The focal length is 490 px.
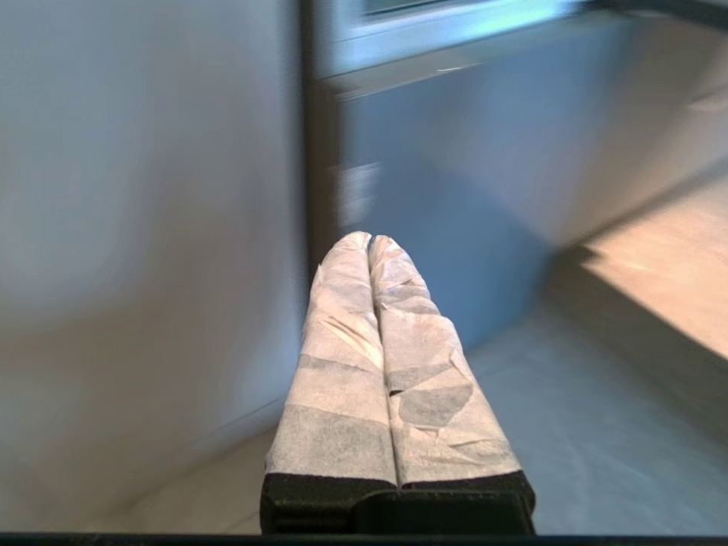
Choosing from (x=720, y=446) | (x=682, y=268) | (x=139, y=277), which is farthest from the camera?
(x=682, y=268)

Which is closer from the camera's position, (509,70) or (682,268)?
(509,70)

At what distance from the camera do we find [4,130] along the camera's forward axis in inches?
18.20

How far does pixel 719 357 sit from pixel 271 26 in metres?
1.394

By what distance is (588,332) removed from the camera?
140.6 cm

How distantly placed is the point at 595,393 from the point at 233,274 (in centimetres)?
95.9

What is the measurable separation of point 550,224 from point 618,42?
38.9 centimetres

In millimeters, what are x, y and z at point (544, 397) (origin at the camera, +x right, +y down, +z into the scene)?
(429, 302, 1246)

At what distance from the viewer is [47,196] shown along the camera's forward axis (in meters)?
0.524

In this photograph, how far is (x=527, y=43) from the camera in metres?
0.742

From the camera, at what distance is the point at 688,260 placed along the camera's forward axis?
164.3 cm

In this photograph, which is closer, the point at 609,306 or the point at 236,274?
the point at 236,274

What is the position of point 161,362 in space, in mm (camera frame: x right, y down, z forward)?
(-334, 147, 791)

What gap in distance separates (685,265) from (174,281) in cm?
155.9

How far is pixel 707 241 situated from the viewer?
1709mm

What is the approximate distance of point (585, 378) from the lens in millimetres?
1293

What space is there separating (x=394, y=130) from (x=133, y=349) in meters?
0.504

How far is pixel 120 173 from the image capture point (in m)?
0.560

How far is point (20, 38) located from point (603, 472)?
4.123 feet

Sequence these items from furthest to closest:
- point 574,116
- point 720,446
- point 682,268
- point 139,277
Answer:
1. point 682,268
2. point 720,446
3. point 574,116
4. point 139,277

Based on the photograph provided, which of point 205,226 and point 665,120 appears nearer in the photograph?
point 205,226

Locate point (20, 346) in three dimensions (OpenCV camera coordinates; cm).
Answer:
(-45.1, 9.6, 61.5)

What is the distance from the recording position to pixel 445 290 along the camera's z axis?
40.54 inches
